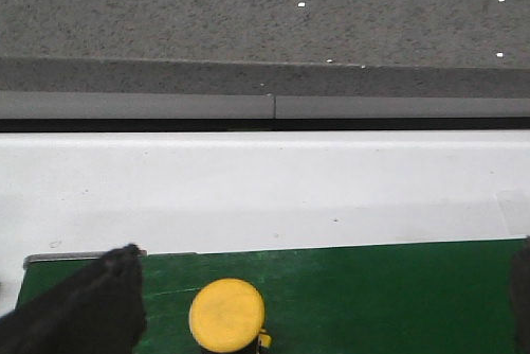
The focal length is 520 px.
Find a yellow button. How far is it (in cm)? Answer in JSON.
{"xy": [227, 310], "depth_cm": 25.6}
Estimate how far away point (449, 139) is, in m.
0.53
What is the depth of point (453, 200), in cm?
48.7
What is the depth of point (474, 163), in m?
0.52
